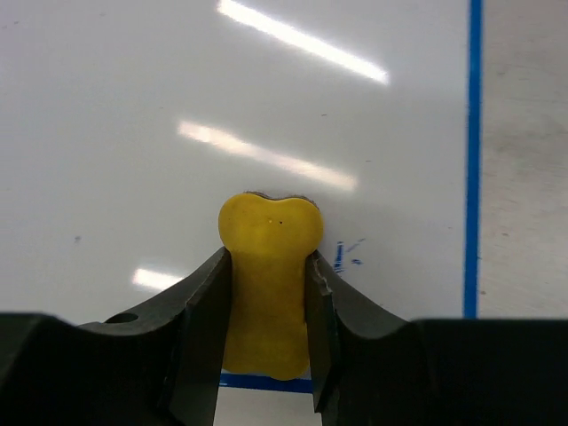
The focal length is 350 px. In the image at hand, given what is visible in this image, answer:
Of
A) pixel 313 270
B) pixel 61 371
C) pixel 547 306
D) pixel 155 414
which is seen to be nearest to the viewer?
pixel 61 371

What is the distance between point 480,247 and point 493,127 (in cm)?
7.3

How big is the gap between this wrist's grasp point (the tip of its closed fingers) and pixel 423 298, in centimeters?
10.8

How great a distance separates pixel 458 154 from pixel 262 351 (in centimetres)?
16.3

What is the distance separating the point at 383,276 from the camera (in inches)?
7.87

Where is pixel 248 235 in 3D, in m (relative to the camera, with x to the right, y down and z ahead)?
(-0.013, 0.006, 0.130)

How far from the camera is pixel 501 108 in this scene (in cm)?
20.6

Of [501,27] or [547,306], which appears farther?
[501,27]

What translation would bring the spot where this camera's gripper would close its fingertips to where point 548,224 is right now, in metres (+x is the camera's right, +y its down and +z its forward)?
(0.151, -0.013, 0.039)

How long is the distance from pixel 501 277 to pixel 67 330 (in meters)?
0.213

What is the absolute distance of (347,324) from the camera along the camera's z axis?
0.235ft

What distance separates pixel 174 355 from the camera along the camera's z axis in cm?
7.1

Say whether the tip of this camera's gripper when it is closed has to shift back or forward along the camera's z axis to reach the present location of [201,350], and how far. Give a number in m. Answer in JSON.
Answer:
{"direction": "back", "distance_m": 0.057}

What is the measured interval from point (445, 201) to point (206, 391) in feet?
0.569

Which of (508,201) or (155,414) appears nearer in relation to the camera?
(155,414)

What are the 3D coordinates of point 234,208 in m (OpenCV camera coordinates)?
(-0.019, -0.004, 0.131)

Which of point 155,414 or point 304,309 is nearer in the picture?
point 155,414

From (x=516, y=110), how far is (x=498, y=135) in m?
0.018

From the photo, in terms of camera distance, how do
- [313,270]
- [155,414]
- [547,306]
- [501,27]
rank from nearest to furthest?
1. [155,414]
2. [313,270]
3. [547,306]
4. [501,27]

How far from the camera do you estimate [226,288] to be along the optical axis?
0.424ft

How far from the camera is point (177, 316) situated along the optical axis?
0.255 ft

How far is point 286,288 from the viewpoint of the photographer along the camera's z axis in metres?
0.131

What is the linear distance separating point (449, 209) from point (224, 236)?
14.4 cm

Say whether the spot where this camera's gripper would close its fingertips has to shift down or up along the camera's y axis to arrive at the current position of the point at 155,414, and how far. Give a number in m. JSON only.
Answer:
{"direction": "down", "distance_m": 0.022}

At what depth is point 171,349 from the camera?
0.069m

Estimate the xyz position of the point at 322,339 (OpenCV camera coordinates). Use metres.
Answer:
(0.009, 0.029, 0.083)

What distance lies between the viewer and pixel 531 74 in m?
0.203
